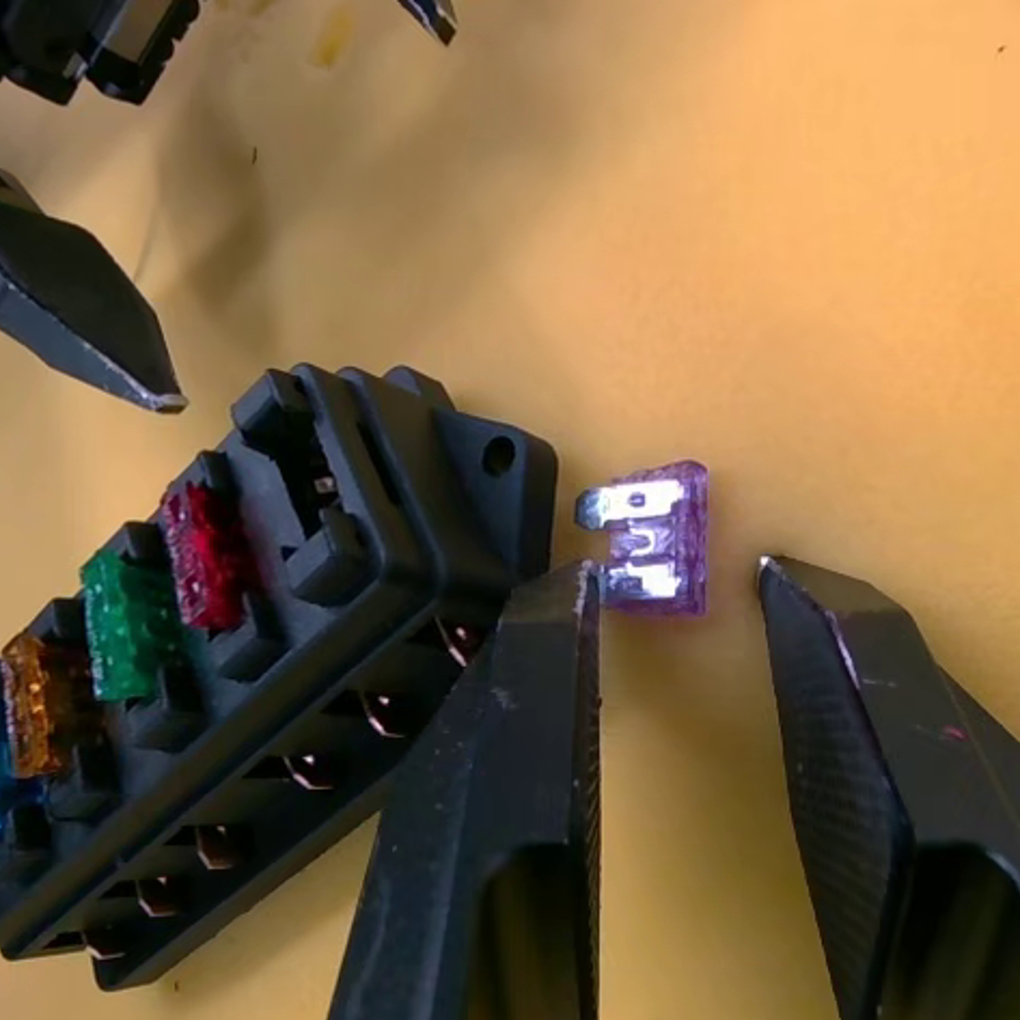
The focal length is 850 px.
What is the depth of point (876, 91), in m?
0.113
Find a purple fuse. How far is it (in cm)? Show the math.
Location: (656, 535)
Endpoints: (642, 475), (642, 611)
Apparent size = 611 - 475 = 136 px
True size: about 1.7 cm
Distance from the camera = focal length * true size / apparent size = 850 * 1.7 / 136 = 10.6 cm
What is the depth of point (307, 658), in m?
0.101
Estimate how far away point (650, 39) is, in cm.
13.3
